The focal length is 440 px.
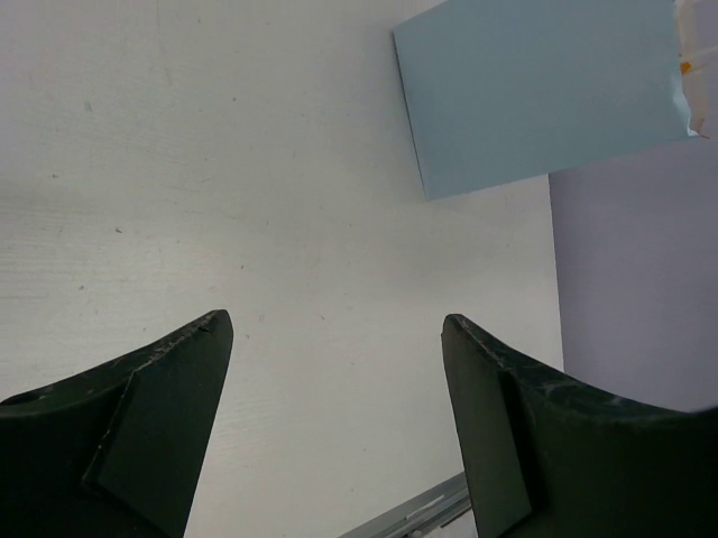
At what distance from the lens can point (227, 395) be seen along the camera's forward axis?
1.096 feet

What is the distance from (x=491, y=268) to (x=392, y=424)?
0.964 feet

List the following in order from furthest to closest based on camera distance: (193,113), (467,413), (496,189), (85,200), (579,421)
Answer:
1. (496,189)
2. (193,113)
3. (85,200)
4. (467,413)
5. (579,421)

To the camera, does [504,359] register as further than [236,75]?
No

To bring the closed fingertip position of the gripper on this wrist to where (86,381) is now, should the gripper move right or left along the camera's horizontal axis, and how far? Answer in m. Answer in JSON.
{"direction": "left", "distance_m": 0.047}

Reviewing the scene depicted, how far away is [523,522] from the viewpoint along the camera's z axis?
8.3cm

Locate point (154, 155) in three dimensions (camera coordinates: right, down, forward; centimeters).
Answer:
(-13.9, -8.4, 31.1)

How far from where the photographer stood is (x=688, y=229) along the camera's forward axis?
72.8 cm

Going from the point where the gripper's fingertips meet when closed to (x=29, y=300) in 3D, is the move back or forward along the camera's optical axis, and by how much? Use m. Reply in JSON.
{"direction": "forward", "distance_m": 0.103}

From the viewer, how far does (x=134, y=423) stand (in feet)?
0.28

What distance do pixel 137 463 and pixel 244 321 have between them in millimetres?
266

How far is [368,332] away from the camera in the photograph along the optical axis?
1.474 ft

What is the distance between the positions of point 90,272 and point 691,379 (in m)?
0.87

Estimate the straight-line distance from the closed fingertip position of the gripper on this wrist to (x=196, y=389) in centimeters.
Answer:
5.0

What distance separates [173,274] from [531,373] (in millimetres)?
277

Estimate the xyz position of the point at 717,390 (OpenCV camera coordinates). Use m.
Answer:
(0.589, 0.189, 0.700)

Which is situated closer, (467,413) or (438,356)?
(467,413)

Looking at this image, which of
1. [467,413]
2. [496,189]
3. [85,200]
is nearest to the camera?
[467,413]

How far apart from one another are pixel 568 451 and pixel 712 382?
859 mm

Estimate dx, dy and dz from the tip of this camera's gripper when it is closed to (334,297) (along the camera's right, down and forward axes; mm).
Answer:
(-10, 6, 272)

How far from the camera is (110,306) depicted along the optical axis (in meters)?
0.28

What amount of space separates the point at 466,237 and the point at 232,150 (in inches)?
13.98

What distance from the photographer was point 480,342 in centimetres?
11.2

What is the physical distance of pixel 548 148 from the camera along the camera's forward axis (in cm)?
42.7

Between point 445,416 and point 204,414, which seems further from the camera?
point 445,416

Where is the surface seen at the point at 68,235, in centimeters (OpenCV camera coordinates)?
(-17.4, -2.3, 26.9)

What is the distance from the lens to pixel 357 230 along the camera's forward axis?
1.480ft
